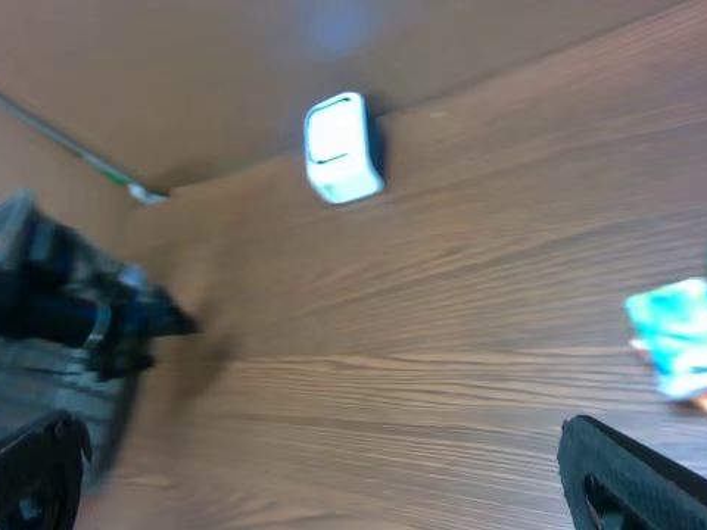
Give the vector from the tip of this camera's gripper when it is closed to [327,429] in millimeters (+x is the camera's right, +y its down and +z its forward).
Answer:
(-24, 147, 432)

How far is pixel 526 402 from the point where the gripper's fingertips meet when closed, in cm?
37.5

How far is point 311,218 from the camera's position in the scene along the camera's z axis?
0.71 m

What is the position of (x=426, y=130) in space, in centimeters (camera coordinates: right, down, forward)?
(9.9, -18.4, 65.7)

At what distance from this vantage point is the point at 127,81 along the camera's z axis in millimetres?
772

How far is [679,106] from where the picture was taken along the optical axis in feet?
1.55

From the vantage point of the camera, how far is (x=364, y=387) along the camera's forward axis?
0.52m

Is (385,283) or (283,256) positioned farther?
(283,256)

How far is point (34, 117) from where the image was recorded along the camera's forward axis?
906 mm

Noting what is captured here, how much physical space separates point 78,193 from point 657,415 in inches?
44.06

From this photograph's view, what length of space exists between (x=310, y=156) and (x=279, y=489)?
42.2 cm

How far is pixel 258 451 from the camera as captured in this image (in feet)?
1.85

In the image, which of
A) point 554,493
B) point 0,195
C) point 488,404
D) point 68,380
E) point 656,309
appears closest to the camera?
point 656,309

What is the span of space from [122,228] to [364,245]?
2.396ft

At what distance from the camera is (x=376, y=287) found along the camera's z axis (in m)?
0.58

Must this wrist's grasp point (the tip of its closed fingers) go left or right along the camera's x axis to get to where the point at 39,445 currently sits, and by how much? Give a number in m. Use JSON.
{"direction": "left", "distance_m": 0.049}

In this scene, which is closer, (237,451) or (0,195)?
(237,451)

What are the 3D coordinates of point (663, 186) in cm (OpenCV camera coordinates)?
(28.2, -7.2, 44.5)

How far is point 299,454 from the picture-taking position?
0.53 m

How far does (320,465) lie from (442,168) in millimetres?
381

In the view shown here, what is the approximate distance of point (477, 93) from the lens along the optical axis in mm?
635

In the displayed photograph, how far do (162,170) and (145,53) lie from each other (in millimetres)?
336

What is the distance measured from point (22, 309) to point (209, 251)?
37.9 cm

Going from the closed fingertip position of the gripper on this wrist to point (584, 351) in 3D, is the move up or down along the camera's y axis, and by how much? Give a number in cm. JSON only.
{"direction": "down", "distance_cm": 4.0}

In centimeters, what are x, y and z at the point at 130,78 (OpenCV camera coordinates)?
(-36.7, -30.6, 76.3)

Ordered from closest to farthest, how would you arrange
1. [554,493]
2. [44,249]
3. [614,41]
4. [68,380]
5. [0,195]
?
[554,493], [44,249], [614,41], [68,380], [0,195]

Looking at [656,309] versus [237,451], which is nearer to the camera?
[656,309]
